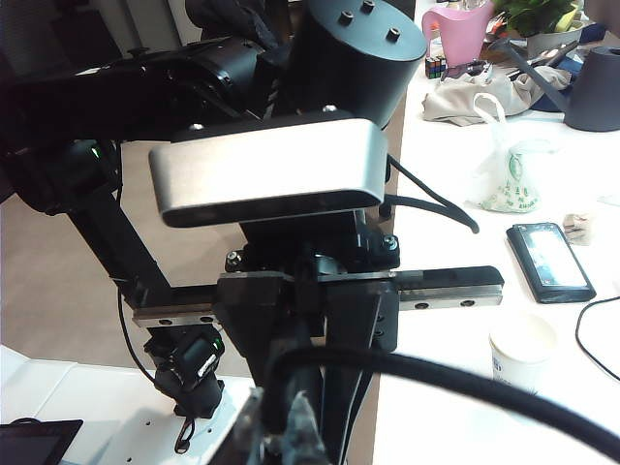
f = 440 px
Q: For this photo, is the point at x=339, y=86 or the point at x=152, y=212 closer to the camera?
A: The point at x=339, y=86.
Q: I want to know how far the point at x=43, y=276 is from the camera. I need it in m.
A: 2.32 m.
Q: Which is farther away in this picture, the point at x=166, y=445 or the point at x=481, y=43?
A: The point at x=481, y=43.
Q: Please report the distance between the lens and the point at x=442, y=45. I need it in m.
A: 1.56 m.
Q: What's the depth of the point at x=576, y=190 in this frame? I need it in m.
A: 0.88 m.
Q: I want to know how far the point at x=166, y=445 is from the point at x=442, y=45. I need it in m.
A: 1.50 m.
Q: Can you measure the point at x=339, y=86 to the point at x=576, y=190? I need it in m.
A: 0.86 m.
